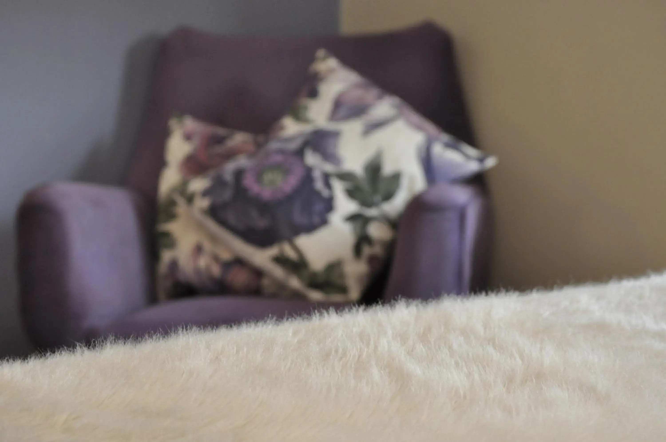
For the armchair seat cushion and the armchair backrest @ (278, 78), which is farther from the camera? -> armchair backrest
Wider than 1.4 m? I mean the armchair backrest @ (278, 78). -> No
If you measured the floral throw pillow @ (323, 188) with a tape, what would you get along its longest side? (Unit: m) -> 0.43
